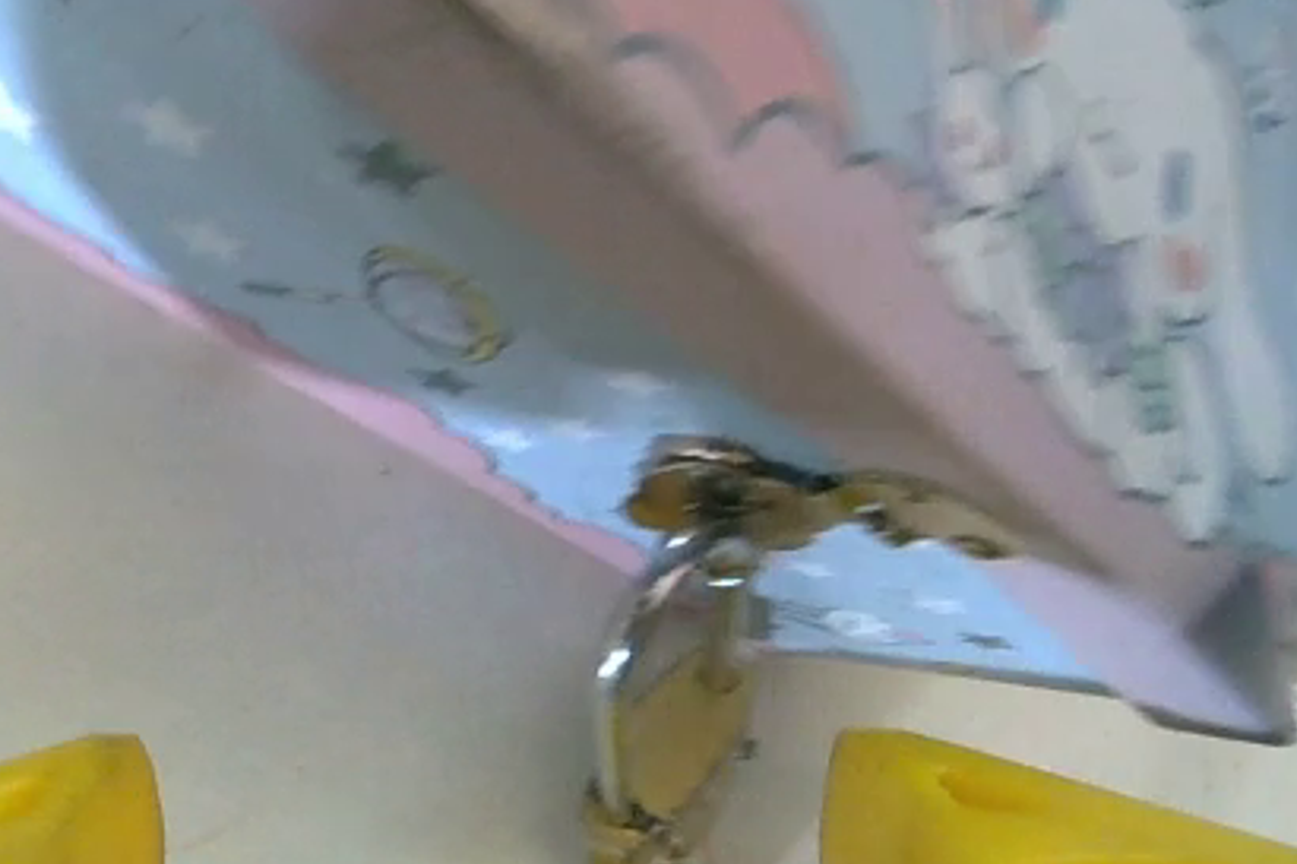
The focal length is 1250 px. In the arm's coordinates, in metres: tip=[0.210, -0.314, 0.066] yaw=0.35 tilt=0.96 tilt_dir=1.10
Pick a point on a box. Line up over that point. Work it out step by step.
Box: at (975, 52)
Going straight down, the gripper lands at: (164, 713)
Offset right in the image: about 0.027 m
Offset up in the image: about 0.057 m
Image right, in the arm's axes = (cos(yaw), sin(yaw)) = (cos(0.35), sin(0.35)) = (0.939, 0.343)
Image up, in the arm's axes = (-sin(yaw), cos(yaw)) = (-0.343, 0.939)
Move = offset right * image right + offset up * image up = 0.027 * (0.939, 0.343) + 0.057 * (-0.343, 0.939) = (0.006, 0.063) m
Target = tip + move = (0.210, -0.314) + (0.006, 0.063) = (0.216, -0.251) m
Length of the move = sqrt(0.006^2 + 0.063^2) = 0.063 m
Lined up before the move (within 0.02 m)? 0.063 >= 0.02, so no
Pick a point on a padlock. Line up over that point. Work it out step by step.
Padlock: at (675, 685)
Going straight down, the gripper lands at: (164, 713)
Offset right in the image: about 0.062 m
Offset up in the image: about -0.002 m
Image right, in the arm's axes = (cos(yaw), sin(yaw)) = (cos(0.35), sin(0.35)) = (0.939, 0.343)
Image up, in the arm's axes = (-sin(yaw), cos(yaw)) = (-0.343, 0.939)
Move = offset right * image right + offset up * image up = 0.062 * (0.939, 0.343) + (-0.002) * (-0.343, 0.939) = (0.059, 0.019) m
Target = tip + move = (0.210, -0.314) + (0.059, 0.019) = (0.269, -0.295) m
Length of the move = sqrt(0.059^2 + 0.019^2) = 0.062 m
Lined up before the move (within 0.02 m)? 0.062 >= 0.02, so no
